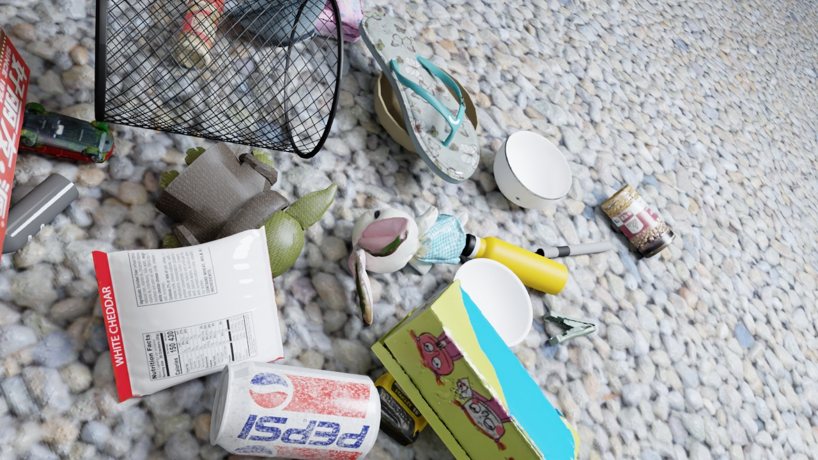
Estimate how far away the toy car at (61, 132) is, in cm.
56.5
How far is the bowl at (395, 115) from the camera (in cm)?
79.6
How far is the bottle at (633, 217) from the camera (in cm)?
89.8
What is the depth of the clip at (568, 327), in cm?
75.8
